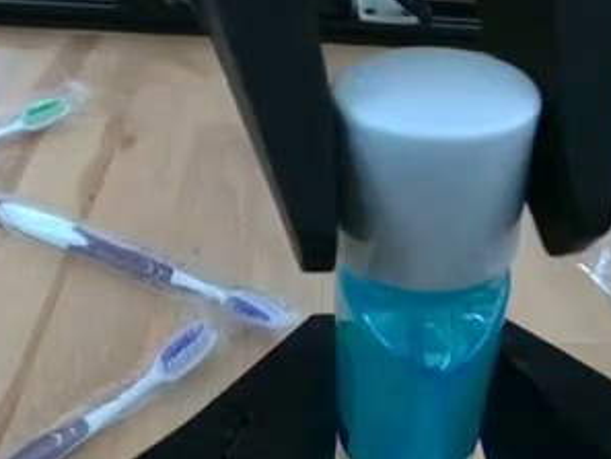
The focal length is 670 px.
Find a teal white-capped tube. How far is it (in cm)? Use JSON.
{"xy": [439, 106], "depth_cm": 6.8}
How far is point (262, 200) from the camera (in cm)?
38.9
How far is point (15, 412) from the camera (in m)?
0.274
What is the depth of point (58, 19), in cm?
52.4
